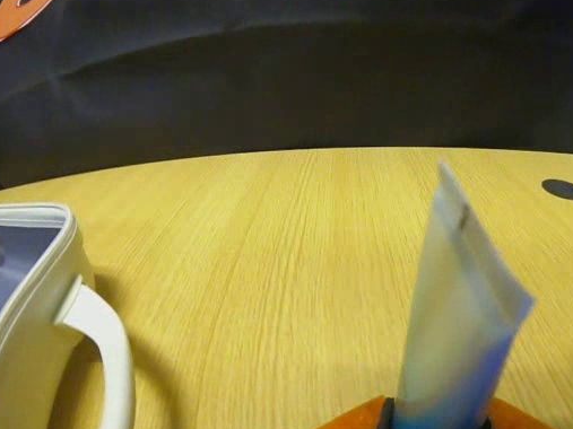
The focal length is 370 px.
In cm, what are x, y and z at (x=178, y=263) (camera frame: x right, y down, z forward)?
(-8.2, 3.7, 25.3)

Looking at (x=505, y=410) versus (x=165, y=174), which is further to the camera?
(x=165, y=174)

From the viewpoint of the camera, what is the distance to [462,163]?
0.35 metres

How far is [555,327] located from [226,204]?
0.924 feet

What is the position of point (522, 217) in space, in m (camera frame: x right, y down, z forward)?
(0.188, 0.000, 0.243)

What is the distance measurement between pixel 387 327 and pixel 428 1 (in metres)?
0.38

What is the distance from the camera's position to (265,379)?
15.3 centimetres

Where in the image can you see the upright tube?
(456,324)

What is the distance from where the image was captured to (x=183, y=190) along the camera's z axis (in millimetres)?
372

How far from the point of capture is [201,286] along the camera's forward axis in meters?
0.23

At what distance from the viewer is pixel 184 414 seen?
0.14 metres

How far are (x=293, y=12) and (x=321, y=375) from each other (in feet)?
1.28

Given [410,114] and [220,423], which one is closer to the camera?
[220,423]

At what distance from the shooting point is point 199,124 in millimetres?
434

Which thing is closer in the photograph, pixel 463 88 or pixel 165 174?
pixel 463 88

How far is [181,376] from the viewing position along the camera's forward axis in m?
0.16

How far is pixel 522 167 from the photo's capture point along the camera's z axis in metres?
0.33

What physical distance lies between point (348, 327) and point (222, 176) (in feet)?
0.87
